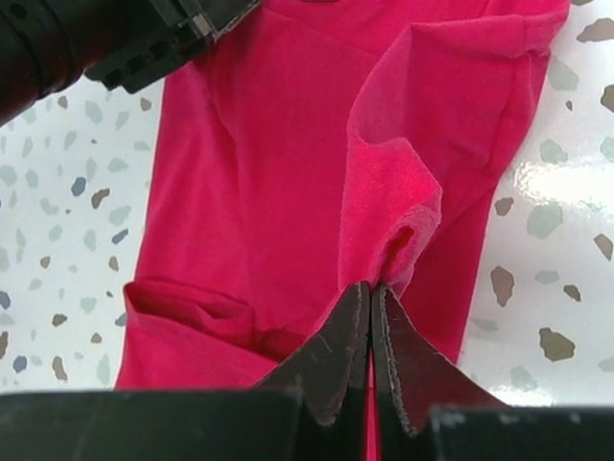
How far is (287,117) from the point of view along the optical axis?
0.339 metres

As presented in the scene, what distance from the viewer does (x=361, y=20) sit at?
32.1cm

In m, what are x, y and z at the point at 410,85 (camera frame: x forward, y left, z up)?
(0.263, -0.050, 0.070)

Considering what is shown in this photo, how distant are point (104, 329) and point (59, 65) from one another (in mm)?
224

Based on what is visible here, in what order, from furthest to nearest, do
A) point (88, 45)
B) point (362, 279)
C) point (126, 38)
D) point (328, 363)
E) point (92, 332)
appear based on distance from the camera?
point (92, 332)
point (126, 38)
point (88, 45)
point (362, 279)
point (328, 363)

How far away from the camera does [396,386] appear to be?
7.9 centimetres

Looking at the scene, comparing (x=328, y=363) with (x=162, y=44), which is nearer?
(x=328, y=363)

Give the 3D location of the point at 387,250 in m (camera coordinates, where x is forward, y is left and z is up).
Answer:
(0.145, -0.021, -0.005)

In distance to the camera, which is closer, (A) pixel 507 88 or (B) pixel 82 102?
(A) pixel 507 88

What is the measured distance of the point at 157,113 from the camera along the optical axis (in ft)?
1.287

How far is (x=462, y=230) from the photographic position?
0.926 feet

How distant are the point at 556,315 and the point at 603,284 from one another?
0.028m

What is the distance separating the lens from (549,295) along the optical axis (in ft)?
0.894

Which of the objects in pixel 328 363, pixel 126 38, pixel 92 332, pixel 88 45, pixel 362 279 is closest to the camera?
pixel 328 363

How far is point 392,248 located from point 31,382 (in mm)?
389

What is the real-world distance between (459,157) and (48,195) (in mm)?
315

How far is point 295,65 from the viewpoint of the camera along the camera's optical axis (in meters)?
0.336

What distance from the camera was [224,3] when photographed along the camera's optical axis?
1.009ft

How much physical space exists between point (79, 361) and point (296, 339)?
0.597 ft

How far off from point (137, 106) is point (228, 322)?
0.549 feet

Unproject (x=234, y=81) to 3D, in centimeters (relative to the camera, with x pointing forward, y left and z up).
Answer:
(34.9, 4.4, 9.2)

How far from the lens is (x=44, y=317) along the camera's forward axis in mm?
437
